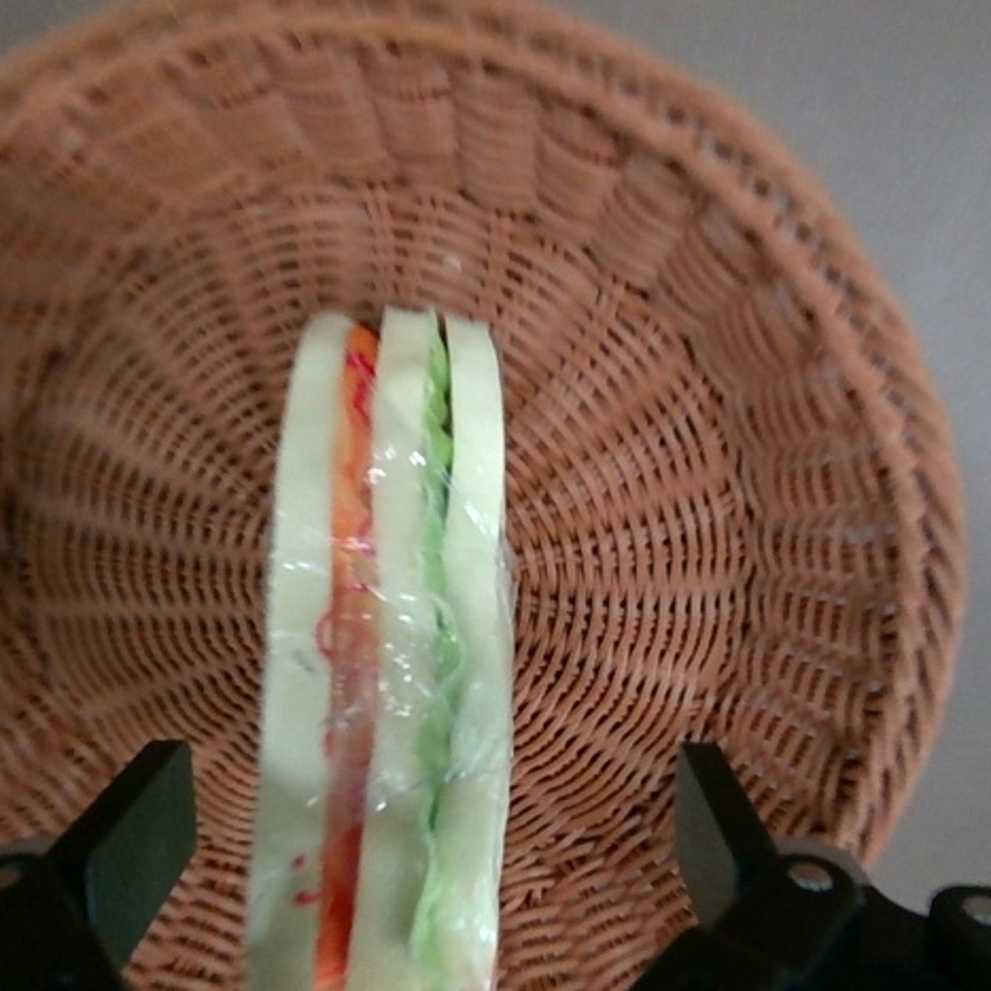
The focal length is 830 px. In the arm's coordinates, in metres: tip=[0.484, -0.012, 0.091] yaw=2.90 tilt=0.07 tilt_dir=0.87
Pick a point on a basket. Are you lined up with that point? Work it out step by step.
Basket: at (68, 289)
Spot straight below the gripper: (441, 756)
Gap right in the image ≈ -0.104 m
Gap up in the image ≈ 0.092 m
Image right, in the arm's axes = (cos(yaw), sin(yaw)) = (cos(2.90), sin(2.90)) = (-0.971, 0.239)
Image up, in the arm's axes = (-sin(yaw), cos(yaw)) = (-0.239, -0.971)
Move = gap right * image right + gap up * image up = -0.104 * (-0.971, 0.239) + 0.092 * (-0.239, -0.971) = (0.079, -0.114) m
Goal = tip + move = (0.484, -0.012) + (0.079, -0.114) = (0.563, -0.126) m
Distance to move = sqrt(0.079^2 + (-0.114)^2) = 0.139 m
Lined up (within 0.02 m)? 0.139 >= 0.02, so no
